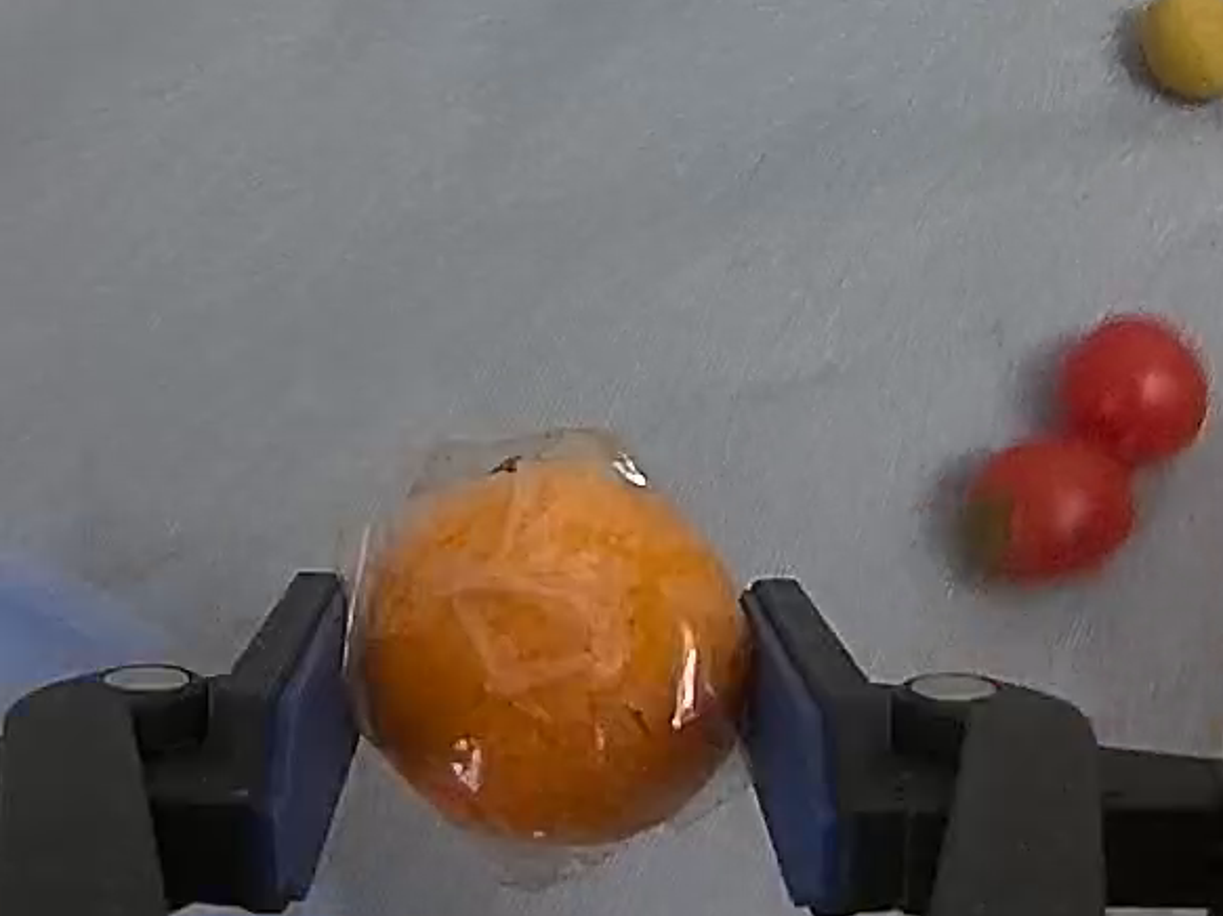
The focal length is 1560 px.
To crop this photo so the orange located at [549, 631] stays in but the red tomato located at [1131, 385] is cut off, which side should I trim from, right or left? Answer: right
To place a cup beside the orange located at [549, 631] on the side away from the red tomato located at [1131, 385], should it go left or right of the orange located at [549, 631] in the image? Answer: left
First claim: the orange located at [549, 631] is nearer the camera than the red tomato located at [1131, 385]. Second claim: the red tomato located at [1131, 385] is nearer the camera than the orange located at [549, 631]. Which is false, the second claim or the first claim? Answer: the second claim
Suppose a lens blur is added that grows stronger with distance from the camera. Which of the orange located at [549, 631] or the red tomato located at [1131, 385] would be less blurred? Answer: the orange
